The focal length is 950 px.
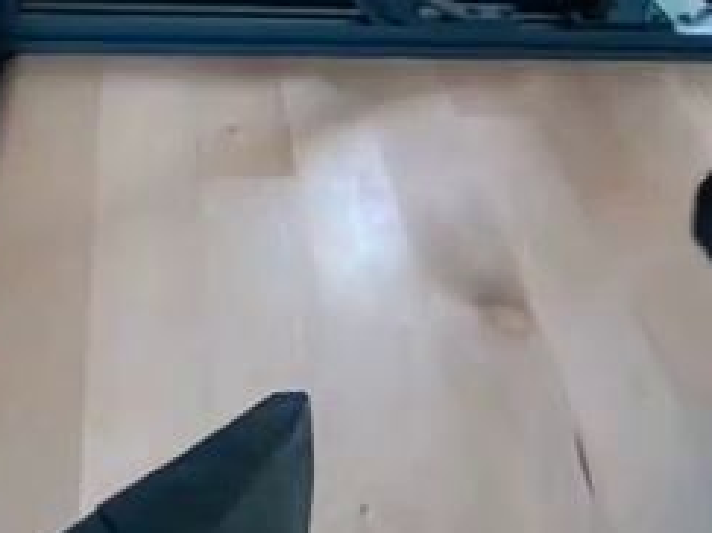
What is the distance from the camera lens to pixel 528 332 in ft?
1.319

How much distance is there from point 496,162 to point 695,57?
18.1 centimetres

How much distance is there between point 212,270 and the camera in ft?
1.358

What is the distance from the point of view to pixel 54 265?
408 mm

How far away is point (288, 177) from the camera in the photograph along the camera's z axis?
462 mm

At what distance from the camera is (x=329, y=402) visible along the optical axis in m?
0.367

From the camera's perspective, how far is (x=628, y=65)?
56.4cm

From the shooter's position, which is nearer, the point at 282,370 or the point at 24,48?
the point at 282,370

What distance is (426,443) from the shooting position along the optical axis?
1.172ft

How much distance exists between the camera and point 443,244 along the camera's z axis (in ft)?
1.434

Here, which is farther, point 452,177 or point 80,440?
point 452,177

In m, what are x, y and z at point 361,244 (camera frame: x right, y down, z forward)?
(0.004, -0.010, 0.432)

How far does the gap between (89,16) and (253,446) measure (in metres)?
0.478

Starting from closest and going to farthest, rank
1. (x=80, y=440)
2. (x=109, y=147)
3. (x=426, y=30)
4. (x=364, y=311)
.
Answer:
(x=80, y=440)
(x=364, y=311)
(x=109, y=147)
(x=426, y=30)

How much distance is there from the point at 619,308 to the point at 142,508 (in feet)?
1.207

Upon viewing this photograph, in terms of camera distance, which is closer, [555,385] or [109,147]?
[555,385]

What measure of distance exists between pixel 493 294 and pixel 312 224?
0.090m

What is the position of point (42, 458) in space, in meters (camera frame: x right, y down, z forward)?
(-0.110, 0.068, 0.341)

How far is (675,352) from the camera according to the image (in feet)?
1.314

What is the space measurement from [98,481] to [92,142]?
19.3 centimetres

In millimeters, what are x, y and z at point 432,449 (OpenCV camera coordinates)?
(29, 69, 356)

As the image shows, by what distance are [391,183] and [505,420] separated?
0.147 m

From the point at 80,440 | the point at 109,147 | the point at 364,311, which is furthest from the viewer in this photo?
the point at 109,147
